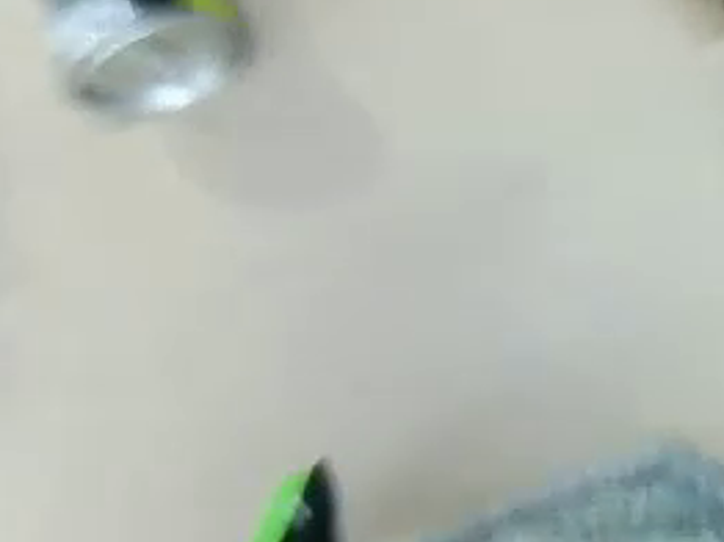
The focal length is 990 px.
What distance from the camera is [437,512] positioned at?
0.912 ft

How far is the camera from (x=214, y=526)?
0.974 ft

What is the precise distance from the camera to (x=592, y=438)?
0.880 feet

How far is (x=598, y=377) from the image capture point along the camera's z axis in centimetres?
26.9

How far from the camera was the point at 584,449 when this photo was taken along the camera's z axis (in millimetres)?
269

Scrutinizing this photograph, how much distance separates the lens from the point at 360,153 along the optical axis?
11.60 inches
